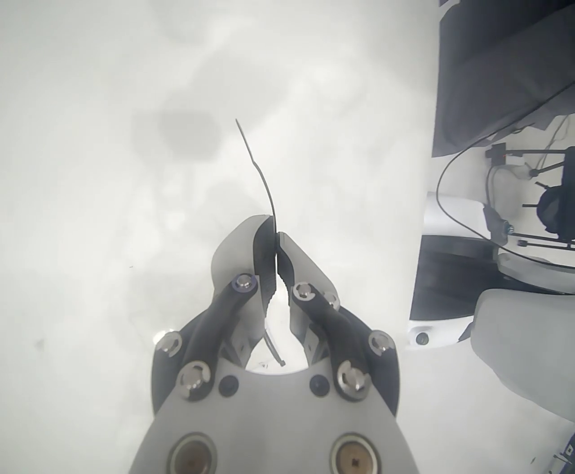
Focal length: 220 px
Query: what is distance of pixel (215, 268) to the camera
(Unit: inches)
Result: The camera is 3.8 inches from pixel (215, 268).
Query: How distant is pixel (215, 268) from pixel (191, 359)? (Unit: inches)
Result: Roughly 1.6 inches.
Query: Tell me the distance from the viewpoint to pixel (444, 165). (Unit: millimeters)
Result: Its depth is about 1060 millimeters.
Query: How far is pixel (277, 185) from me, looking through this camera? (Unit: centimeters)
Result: It's roughly 21.3 centimeters from the lens.
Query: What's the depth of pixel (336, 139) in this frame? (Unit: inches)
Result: About 8.9 inches.
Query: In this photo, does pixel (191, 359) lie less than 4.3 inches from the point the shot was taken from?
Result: Yes.
